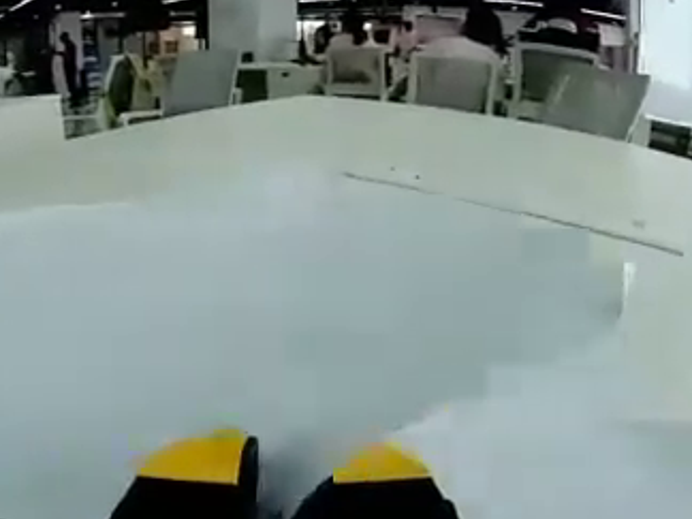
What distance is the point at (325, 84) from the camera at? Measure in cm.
340 centimetres.
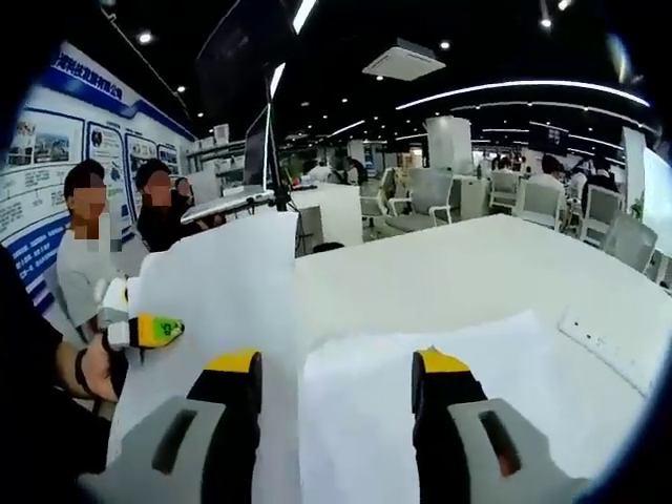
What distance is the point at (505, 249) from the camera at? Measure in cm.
43 centimetres.
